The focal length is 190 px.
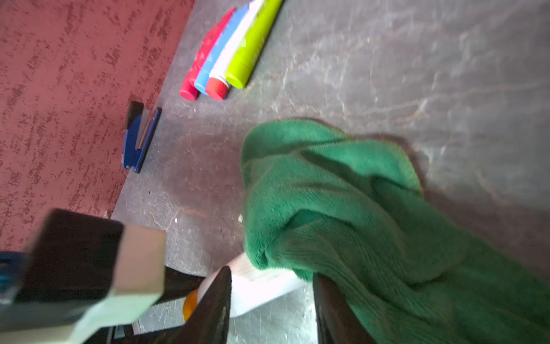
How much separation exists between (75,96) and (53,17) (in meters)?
0.151

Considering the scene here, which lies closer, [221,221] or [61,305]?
[61,305]

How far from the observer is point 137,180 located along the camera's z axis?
1.510 feet

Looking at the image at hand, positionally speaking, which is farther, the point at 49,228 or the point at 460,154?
the point at 460,154

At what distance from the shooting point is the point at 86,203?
52.9cm

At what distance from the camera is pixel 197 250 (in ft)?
0.793

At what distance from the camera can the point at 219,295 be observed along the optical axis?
0.248ft

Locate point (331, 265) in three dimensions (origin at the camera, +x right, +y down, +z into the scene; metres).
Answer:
(0.027, 0.041, 0.088)

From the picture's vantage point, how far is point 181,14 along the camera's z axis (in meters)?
0.572

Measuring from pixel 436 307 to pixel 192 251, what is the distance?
0.800 ft

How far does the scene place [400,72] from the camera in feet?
0.466

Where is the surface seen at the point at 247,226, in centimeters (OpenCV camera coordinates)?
(-1.6, 3.7, 13.1)

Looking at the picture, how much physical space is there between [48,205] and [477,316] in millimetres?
755

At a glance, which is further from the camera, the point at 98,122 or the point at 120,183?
the point at 120,183

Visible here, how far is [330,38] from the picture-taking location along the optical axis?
0.193 m

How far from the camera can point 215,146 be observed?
0.278 meters

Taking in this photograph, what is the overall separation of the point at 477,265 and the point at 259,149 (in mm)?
164

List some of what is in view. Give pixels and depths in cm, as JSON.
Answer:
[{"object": "green cloth", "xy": [342, 209], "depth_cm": 10.9}]
